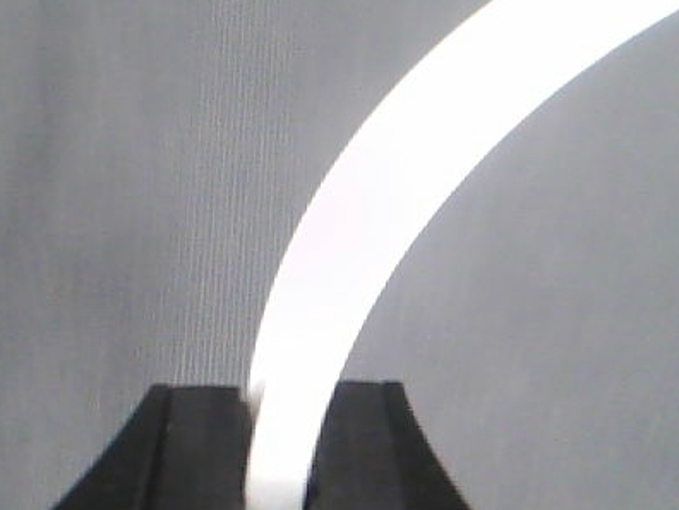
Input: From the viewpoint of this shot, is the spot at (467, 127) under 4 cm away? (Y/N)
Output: N
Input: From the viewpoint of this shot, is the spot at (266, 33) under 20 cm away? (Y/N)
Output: N
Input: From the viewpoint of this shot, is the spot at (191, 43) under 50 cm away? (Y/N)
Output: Y
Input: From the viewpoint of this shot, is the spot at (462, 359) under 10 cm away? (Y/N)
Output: N
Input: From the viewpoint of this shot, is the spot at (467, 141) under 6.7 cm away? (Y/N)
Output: N
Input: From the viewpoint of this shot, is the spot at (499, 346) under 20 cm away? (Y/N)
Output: N
